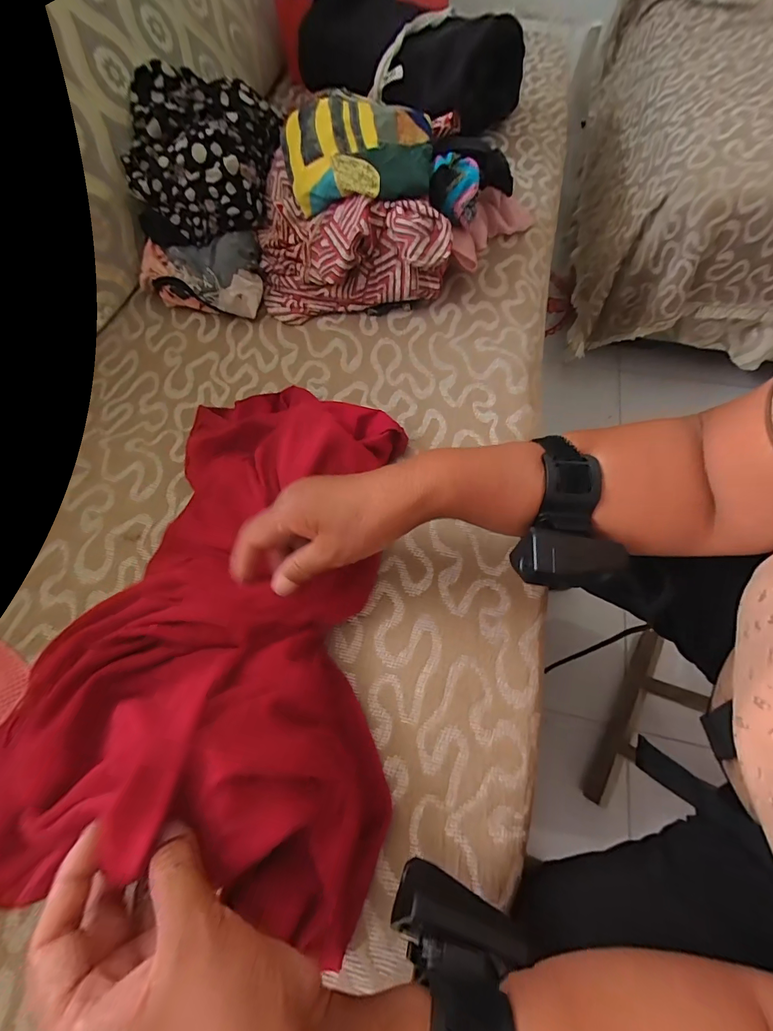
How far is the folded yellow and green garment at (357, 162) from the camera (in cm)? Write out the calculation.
Endpoints: (281, 150), (432, 150)
Physical span ~ 16.0 cm
Span in pixels = 432 - 281 = 151 px
Focal length ~ 400 px
Depth = focal length * physical span / span in pixels = 400 * 16.0 / 151 = 42.4 cm
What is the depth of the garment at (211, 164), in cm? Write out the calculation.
Endpoints: (186, 66), (186, 245)
Physical span ~ 21.9 cm
Span in pixels = 245 - 66 = 179 px
Depth = focal length * physical span / span in pixels = 400 * 21.9 / 179 = 48.9 cm
